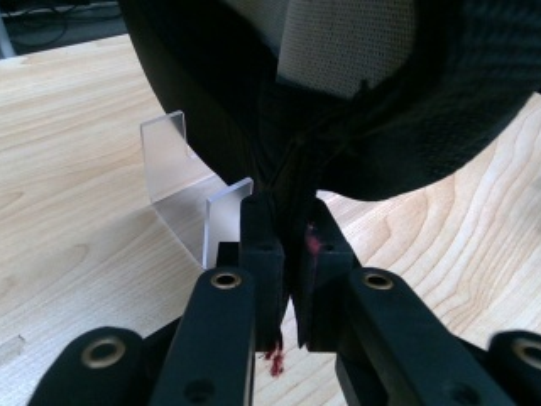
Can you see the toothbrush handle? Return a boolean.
False
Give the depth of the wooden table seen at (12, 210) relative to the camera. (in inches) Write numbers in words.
Nine inches
